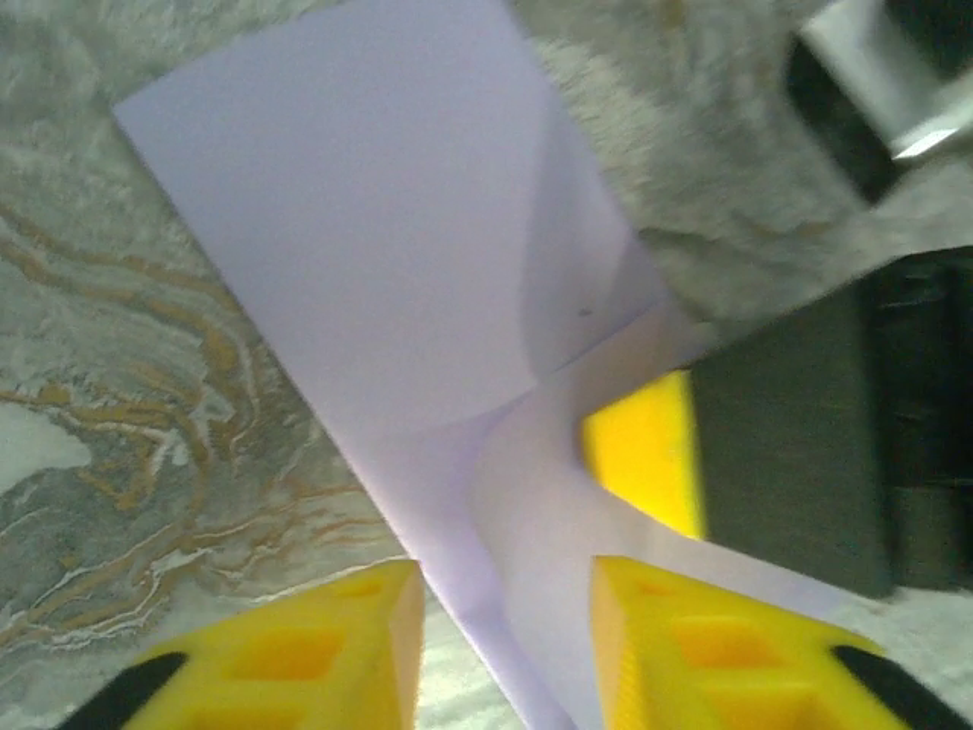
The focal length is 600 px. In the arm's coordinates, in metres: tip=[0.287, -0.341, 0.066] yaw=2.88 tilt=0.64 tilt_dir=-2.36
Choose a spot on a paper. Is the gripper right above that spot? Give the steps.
Paper: at (376, 166)
Going straight down, the gripper lands at: (425, 533)
Offset right in the picture ~ -0.013 m
Offset up in the picture ~ 0.088 m
Picture right, in the arm's axes = (cos(yaw), sin(yaw)) = (cos(2.88), sin(2.88)) = (-0.966, 0.259)
Picture up, in the arm's axes = (-sin(yaw), cos(yaw)) = (-0.259, -0.966)
Move = offset right * picture right + offset up * picture up = -0.013 * (-0.966, 0.259) + 0.088 * (-0.259, -0.966) = (-0.010, -0.088) m
Target = tip + move = (0.287, -0.341) + (-0.010, -0.088) = (0.277, -0.429) m
Length of the move = sqrt((-0.010)**2 + (-0.088)**2) = 0.089 m
Lined up (within 0.02 m)? 0.089 >= 0.02, so no
